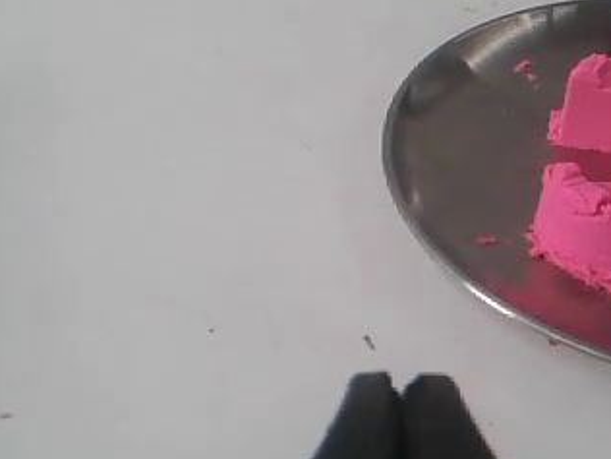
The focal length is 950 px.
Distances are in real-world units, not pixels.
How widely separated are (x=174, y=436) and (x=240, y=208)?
113 millimetres

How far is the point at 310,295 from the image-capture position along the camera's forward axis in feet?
1.134

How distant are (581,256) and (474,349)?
5.7 cm

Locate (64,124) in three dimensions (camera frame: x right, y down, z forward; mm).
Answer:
(-109, -48, 443)

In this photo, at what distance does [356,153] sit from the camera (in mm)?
410

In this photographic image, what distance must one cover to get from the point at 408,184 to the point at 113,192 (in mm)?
123

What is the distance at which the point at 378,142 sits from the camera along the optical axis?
0.417m

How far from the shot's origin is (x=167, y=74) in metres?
0.473

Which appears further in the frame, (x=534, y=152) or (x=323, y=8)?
(x=323, y=8)

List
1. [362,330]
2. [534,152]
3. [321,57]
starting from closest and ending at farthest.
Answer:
[362,330]
[534,152]
[321,57]

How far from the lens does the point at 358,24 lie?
1.655 feet

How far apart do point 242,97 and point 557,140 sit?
159 mm

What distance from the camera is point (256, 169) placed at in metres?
0.407

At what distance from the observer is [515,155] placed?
403mm

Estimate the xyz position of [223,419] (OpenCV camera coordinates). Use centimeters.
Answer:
(-2.5, 5.9, 30.7)

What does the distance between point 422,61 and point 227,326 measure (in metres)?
0.173

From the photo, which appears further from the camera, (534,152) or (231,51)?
(231,51)

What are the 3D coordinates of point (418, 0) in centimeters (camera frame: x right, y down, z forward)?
(6.3, -12.7, 52.1)

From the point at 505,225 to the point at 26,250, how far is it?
18.5cm

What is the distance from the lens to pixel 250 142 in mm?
424

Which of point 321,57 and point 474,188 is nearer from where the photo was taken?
point 474,188

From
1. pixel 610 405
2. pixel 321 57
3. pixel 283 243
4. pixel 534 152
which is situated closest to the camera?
pixel 610 405

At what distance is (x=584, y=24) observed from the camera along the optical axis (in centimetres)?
47.0
